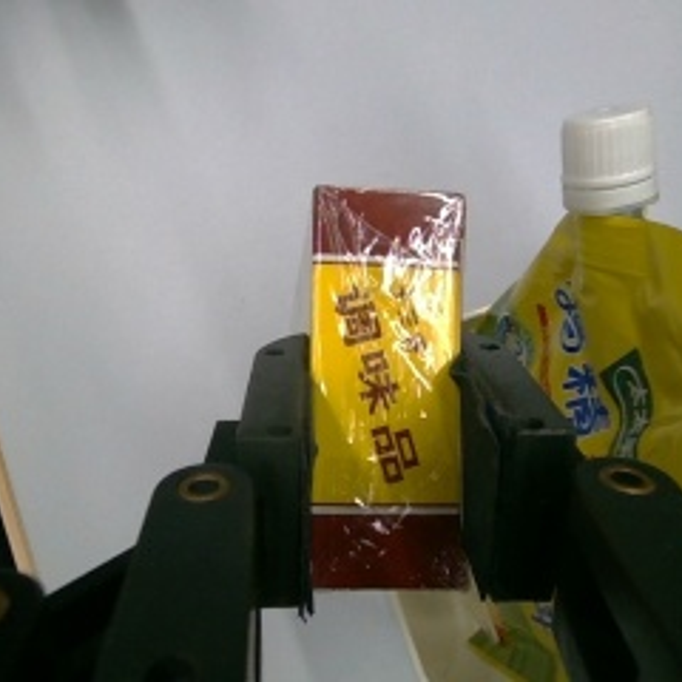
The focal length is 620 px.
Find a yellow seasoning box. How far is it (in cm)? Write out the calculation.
Pixel: (387, 234)
Opposite edges: (387, 191), (387, 586)
Size in pixels = 586 - 191 = 395 px
True size ≈ 6.5 cm
Distance = focal length · true size / size in pixels = 620 · 6.5 / 395 = 10.2 cm
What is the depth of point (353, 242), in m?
0.104
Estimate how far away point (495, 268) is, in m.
0.349
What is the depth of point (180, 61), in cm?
36.0
